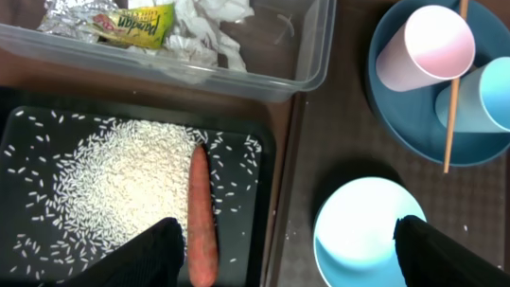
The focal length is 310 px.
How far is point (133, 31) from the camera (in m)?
0.30
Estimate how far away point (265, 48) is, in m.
0.35
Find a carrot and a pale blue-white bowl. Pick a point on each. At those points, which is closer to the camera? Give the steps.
Carrot: pixel (202, 242), depth ≈ 28.4 cm
Pale blue-white bowl: pixel (370, 203), depth ≈ 33.9 cm
Compare the depths: 28.4 < 33.9
Closer to the camera: carrot
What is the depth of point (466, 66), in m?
0.30
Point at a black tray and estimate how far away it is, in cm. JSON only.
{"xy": [8, 129], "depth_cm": 28.9}
